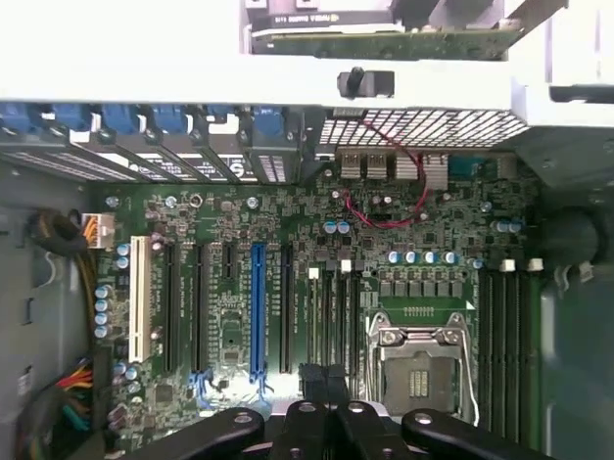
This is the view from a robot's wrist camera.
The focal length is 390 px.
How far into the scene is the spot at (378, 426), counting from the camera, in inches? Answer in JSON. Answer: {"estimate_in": 3.5}
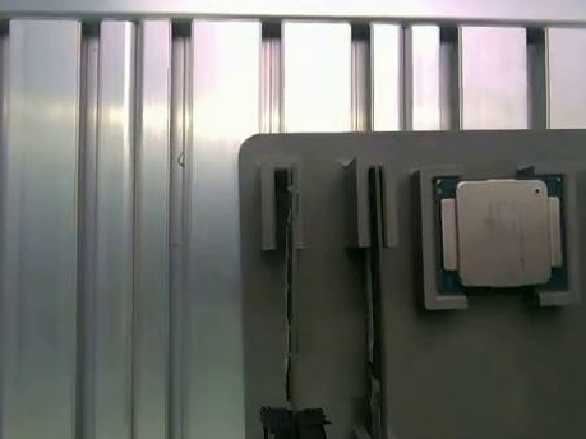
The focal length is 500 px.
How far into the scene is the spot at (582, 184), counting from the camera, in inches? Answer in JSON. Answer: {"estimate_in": 8.8}
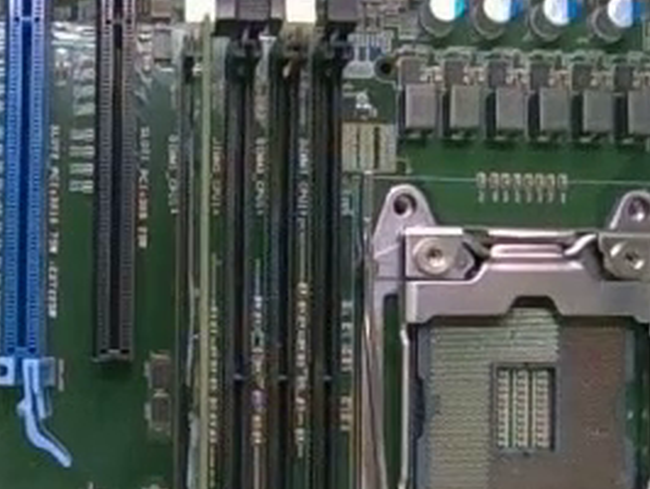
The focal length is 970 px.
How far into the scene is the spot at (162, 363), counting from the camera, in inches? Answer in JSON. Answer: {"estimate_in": 8.6}
